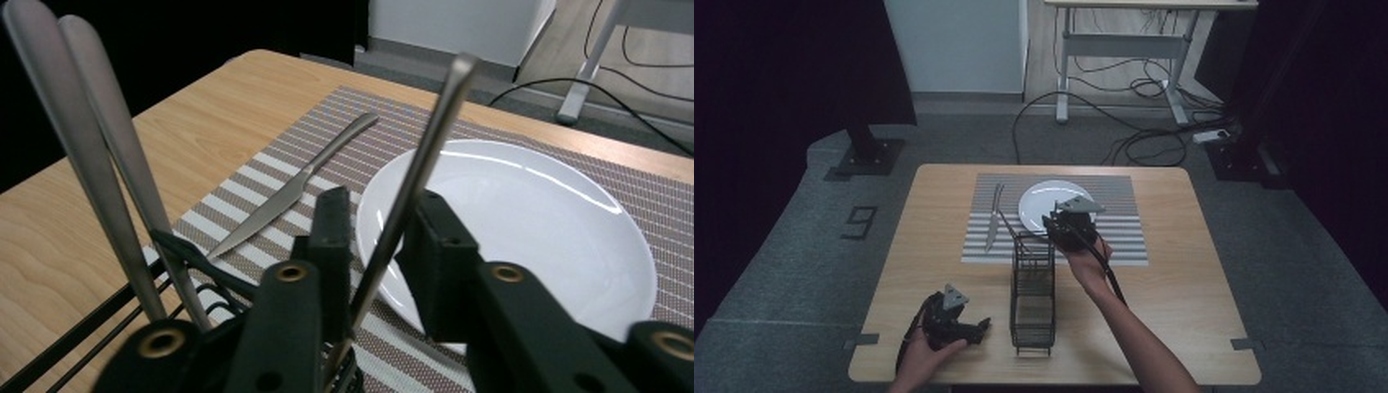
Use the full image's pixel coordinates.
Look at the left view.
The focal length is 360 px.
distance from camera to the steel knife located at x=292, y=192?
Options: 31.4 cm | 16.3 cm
31.4 cm

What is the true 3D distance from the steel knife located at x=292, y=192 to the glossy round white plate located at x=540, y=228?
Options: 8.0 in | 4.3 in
8.0 in

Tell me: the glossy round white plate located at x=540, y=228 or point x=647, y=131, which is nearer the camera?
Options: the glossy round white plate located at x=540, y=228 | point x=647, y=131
the glossy round white plate located at x=540, y=228

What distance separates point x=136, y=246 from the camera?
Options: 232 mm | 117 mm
117 mm

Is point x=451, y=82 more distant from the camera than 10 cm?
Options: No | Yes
No

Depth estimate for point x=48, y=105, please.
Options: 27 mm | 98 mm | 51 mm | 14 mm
98 mm

